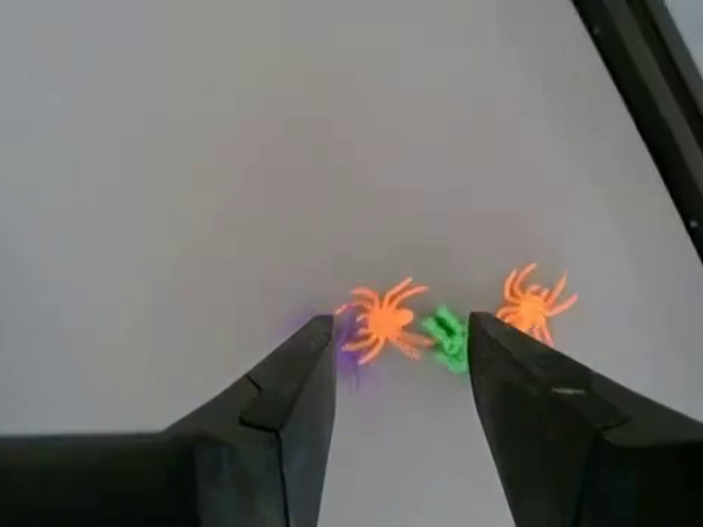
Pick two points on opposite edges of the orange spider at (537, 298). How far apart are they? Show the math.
Physical size: about 2.3 cm
Edges: (505, 282), (561, 311)
Size in the image = sqrt((561 - 505)^2 + (311 - 282)^2) = 63 px
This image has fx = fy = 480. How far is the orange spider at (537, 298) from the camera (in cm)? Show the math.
Depth = focal length * physical size / size in the image = 480 * 2.3 / 63 = 17.5 cm
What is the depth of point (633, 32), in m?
0.168
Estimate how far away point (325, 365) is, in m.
0.087
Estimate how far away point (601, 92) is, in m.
0.171
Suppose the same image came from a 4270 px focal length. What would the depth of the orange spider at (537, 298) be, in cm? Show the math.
Depth = focal length * physical size / size in the image = 4270 * 2.3 / 63 = 155.9 cm
